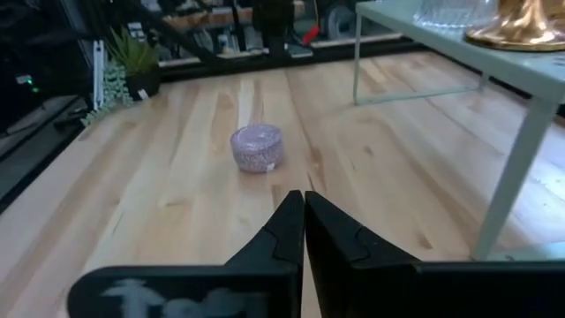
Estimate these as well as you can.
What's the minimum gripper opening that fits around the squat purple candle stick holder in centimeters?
Best guess: 6.1 cm.

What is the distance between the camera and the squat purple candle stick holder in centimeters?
Its depth is about 32.9 cm.

